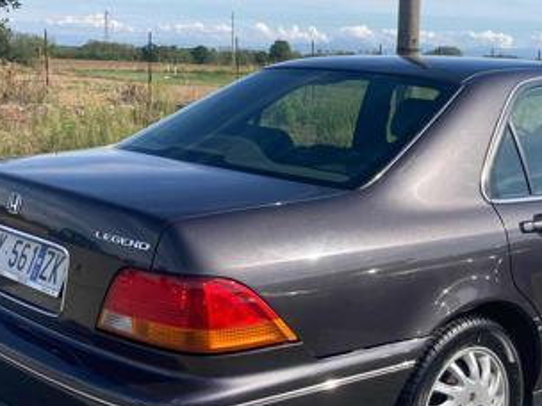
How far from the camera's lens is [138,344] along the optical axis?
2636mm

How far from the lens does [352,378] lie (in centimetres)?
272

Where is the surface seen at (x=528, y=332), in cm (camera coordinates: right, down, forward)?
(94, 47, 324)

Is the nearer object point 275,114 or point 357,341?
point 357,341

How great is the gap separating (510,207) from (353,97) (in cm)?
81

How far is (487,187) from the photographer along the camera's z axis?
3.17 metres

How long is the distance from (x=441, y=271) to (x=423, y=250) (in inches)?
3.9

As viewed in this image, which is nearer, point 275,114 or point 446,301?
point 446,301

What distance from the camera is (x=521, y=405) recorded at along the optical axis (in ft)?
10.7

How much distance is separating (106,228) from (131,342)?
1.11 ft

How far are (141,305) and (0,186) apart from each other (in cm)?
89

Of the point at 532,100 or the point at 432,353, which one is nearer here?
the point at 432,353

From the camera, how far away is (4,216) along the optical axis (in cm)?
316

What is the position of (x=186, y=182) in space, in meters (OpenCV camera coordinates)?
(-0.27, -0.07, 3.00)

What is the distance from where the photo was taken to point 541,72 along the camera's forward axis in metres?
3.62

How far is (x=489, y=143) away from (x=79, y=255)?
1.47 meters

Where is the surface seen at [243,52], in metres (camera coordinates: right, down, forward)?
(-1.03, -5.85, 36.10)

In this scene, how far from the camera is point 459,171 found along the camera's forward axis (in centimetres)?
312

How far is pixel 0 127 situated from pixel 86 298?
11956mm

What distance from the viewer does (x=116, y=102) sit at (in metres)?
16.7

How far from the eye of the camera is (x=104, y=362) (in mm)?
2683

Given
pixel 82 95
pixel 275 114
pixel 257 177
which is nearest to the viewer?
pixel 257 177

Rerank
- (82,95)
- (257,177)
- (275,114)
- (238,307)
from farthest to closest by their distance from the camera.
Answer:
(82,95) > (275,114) > (257,177) > (238,307)
